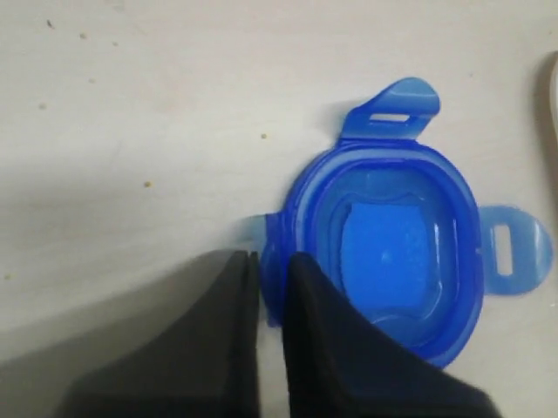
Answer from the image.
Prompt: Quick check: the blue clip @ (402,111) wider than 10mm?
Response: yep

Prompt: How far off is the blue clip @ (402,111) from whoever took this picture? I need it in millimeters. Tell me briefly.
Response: Approximately 144mm.

